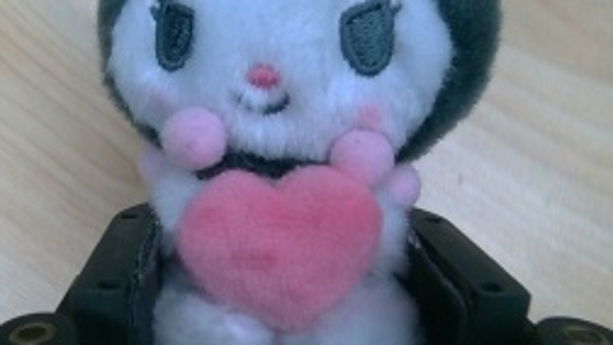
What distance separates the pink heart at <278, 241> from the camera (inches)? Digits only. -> 2.6
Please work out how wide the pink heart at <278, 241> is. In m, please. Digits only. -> 0.024
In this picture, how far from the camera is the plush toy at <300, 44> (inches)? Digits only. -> 2.6
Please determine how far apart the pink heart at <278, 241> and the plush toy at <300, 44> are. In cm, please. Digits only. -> 2.5
